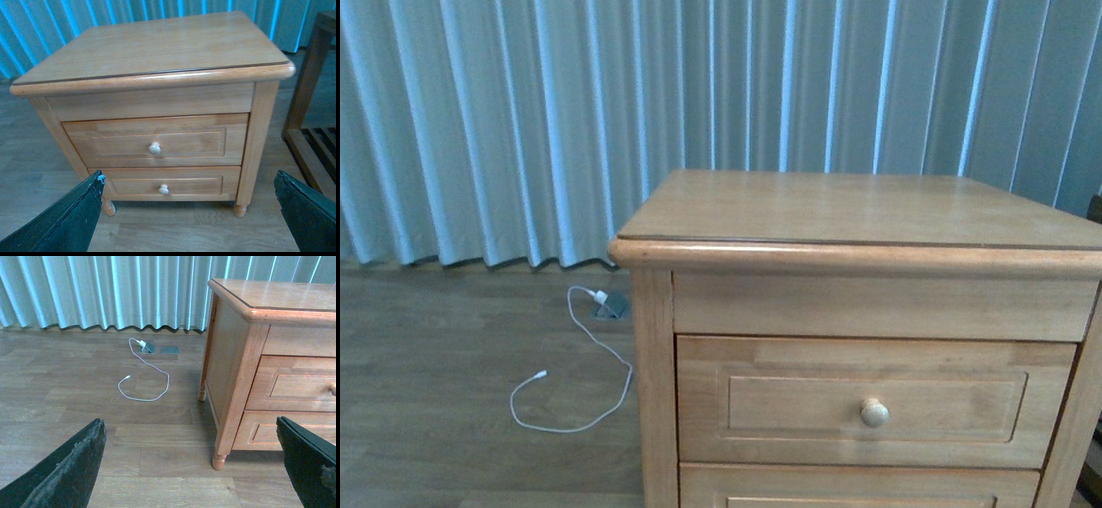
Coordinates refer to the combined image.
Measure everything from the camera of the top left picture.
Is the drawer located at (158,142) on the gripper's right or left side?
It's left for the drawer located at (158,142).
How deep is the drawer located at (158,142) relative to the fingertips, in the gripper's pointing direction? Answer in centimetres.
Roughly 29.0 centimetres.
